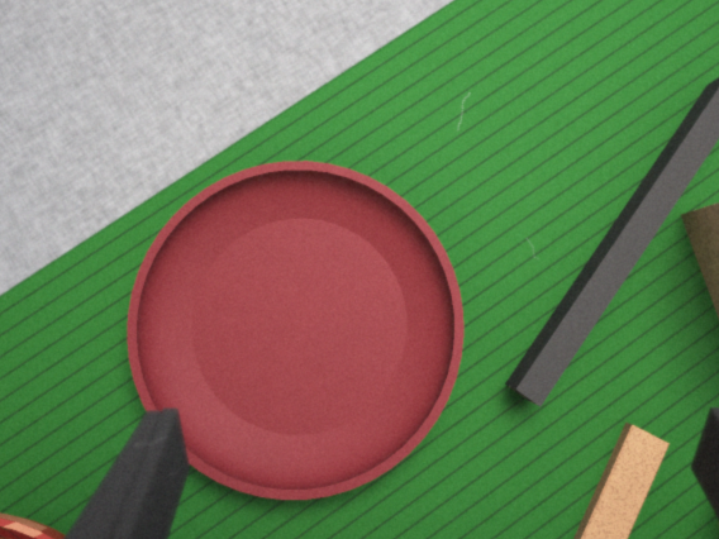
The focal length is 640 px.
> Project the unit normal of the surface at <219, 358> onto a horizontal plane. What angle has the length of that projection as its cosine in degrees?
roughly 90°
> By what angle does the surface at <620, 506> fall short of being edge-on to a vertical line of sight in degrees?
roughly 90°
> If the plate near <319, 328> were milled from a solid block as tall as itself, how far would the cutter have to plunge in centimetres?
roughly 1.6 cm
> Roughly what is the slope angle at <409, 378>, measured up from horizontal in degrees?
roughly 22°
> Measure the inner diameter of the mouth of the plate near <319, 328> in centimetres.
roughly 13.8 cm
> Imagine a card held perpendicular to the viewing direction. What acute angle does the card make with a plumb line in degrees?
roughly 86°
